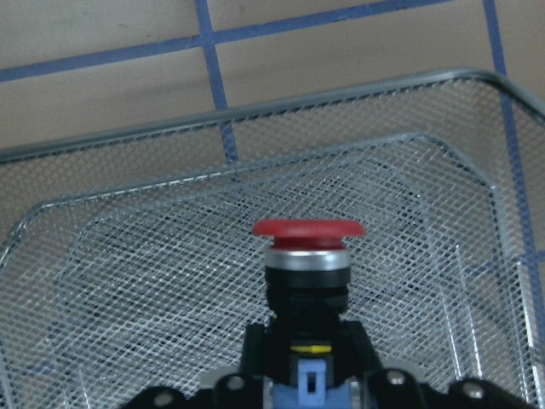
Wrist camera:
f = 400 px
The in-plane displacement between the gripper axis and the button at (308, 256) amounts to 0.000 m right and 0.042 m up.
Judging by eye, the button at (308, 256) is 0.136 m from the camera.
